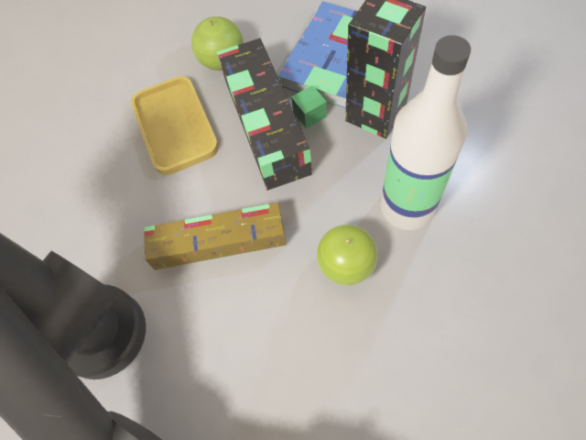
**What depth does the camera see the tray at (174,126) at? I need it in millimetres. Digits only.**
792

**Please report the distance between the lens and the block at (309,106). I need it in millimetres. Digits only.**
746

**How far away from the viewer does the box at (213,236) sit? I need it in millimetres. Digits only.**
667

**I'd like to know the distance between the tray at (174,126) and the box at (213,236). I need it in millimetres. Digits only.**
225

